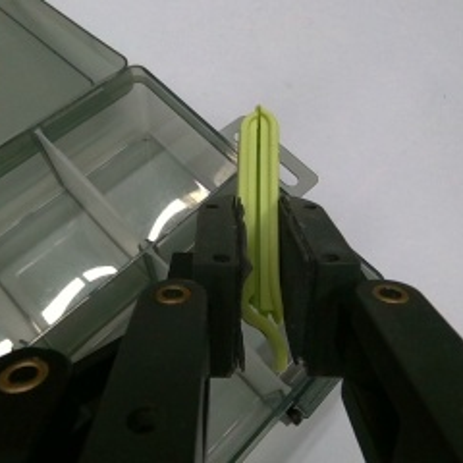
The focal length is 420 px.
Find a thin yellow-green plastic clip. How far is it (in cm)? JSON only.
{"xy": [259, 163], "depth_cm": 9.5}
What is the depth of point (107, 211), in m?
0.146
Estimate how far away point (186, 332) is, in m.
0.063
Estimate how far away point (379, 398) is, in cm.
6.6
